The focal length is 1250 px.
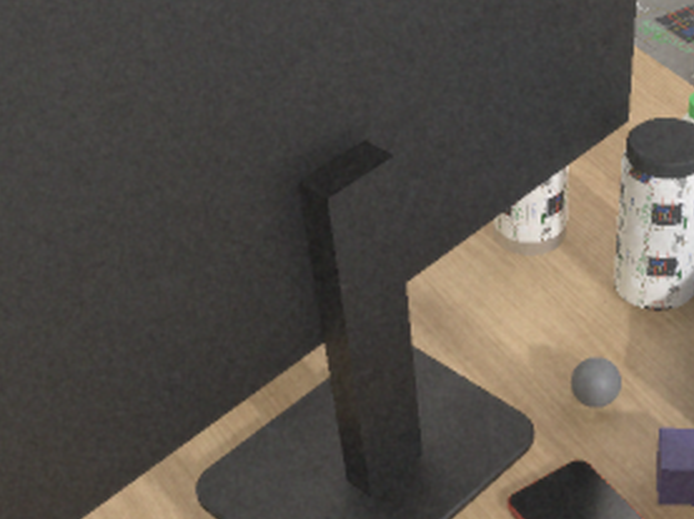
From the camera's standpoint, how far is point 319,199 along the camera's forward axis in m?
0.742

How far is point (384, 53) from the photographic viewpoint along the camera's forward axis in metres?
0.760

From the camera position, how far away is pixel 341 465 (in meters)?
0.934

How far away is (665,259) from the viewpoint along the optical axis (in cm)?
99.9

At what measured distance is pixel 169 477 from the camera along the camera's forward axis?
0.956 metres
